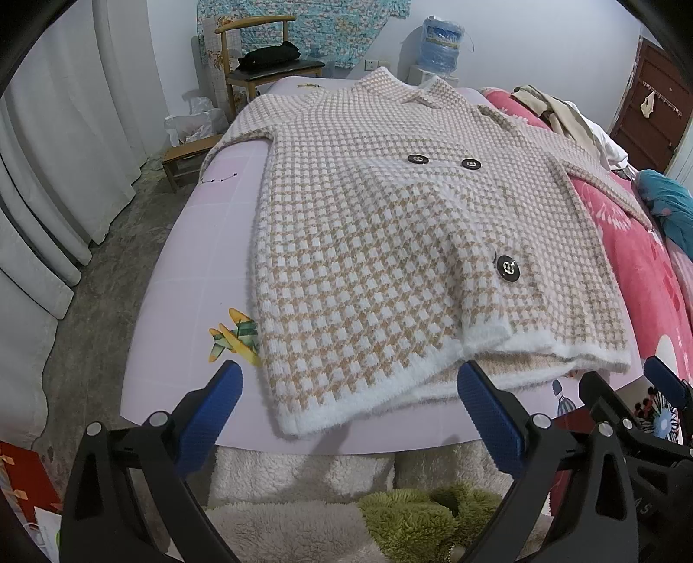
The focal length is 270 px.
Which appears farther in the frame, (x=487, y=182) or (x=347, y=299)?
(x=487, y=182)

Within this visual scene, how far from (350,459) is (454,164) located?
0.333 meters

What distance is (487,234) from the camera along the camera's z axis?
8.57 inches

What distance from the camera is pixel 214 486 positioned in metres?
0.142

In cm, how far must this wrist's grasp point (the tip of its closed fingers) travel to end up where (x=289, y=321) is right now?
6.3

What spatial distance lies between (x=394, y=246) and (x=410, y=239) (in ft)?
0.045

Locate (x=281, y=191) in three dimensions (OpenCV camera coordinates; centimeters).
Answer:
(-6.5, -10.0, 24.6)

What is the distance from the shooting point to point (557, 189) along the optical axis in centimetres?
27.2

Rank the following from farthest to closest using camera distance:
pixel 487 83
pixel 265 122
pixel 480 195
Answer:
pixel 487 83
pixel 265 122
pixel 480 195

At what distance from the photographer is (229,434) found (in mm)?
154

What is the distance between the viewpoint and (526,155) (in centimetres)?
31.7

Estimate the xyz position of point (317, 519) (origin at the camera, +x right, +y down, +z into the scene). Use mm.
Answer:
(-19, 149, 126)

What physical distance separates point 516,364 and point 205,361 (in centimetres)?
24.5

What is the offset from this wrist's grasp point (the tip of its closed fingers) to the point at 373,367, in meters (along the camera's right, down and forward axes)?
(0.017, 0.013, 0.033)

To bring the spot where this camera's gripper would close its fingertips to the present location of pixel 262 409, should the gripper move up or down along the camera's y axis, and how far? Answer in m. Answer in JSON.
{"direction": "down", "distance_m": 0.046}

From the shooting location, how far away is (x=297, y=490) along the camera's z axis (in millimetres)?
149

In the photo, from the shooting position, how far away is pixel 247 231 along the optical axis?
0.763ft

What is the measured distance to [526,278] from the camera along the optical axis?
0.201 meters

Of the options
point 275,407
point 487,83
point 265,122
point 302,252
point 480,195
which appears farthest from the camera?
point 487,83

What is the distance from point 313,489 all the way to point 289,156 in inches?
12.92

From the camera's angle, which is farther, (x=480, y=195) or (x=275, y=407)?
(x=480, y=195)

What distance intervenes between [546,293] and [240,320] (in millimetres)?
263

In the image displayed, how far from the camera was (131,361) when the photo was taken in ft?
0.559

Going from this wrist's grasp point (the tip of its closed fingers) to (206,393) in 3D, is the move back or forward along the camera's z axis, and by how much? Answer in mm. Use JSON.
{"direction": "back", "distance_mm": 50}

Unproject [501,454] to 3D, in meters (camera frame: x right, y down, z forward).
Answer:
(0.051, 0.054, 0.065)

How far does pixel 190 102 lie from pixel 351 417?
175.9 cm
